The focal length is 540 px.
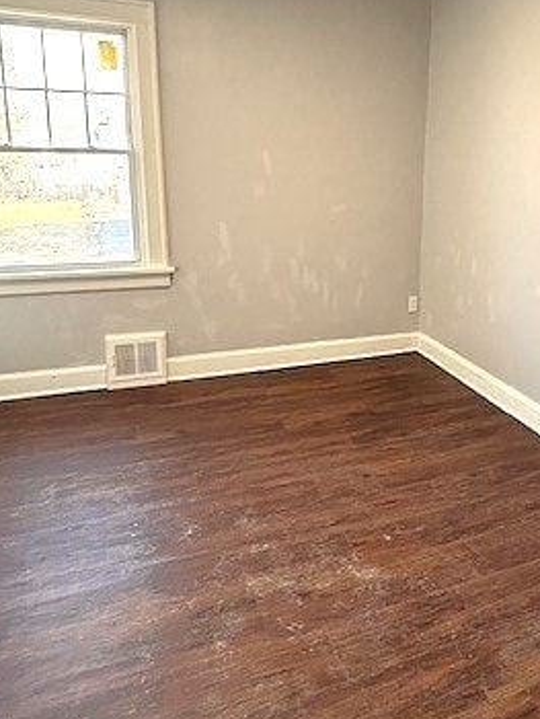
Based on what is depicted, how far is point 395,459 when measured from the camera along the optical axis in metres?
2.63

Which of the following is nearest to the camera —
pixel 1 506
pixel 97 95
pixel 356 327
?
pixel 1 506

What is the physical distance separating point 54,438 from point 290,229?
1.76 m

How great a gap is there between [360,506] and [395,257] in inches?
77.1

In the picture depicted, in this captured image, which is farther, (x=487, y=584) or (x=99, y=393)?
(x=99, y=393)

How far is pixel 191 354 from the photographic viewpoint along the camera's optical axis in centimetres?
359

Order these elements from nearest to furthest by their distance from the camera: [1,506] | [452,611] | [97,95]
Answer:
[452,611], [1,506], [97,95]

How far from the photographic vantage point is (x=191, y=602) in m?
1.92

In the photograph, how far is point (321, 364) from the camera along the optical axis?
3.77 m

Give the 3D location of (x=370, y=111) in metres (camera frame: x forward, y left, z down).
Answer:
(3.29, -0.66, -1.62)

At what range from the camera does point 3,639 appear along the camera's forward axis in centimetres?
185

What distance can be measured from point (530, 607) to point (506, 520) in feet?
1.38

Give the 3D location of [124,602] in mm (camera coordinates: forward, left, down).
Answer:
(1951, 437, 737)

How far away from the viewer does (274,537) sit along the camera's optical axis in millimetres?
2179

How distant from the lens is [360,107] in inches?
128

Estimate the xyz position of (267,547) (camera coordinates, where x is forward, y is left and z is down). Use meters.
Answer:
(2.13, -0.01, 0.65)

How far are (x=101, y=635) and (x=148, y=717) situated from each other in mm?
331

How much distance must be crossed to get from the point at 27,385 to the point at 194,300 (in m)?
1.04

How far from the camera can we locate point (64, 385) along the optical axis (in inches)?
137

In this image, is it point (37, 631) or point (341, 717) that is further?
point (37, 631)

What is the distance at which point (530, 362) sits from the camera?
2779 millimetres

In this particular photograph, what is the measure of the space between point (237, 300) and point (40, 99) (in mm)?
1583
